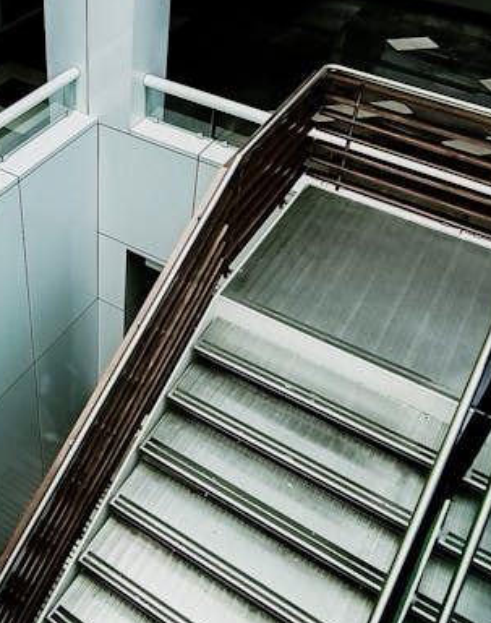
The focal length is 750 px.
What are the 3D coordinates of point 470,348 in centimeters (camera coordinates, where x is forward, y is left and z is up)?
(557, -149, -24)

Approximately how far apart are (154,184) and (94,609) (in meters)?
3.52

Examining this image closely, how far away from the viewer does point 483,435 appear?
4574 mm

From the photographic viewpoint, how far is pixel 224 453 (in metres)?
5.26

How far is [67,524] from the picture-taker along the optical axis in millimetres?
4661

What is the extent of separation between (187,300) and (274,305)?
78cm

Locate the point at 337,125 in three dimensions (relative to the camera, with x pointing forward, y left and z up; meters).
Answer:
(6.46, -0.72, 1.55)

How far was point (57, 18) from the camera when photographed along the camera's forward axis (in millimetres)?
6183

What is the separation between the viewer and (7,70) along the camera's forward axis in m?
8.00

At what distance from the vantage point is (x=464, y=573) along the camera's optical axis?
14.2ft

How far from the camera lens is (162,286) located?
4851 millimetres

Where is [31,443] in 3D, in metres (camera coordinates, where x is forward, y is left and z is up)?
(7.47, 2.20, -1.35)

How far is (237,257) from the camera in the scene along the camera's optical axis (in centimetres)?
592

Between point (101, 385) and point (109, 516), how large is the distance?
97 centimetres

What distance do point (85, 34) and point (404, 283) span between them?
10.7ft

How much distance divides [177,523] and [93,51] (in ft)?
12.6

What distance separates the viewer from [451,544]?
4.88 meters

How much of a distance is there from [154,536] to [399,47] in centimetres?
740
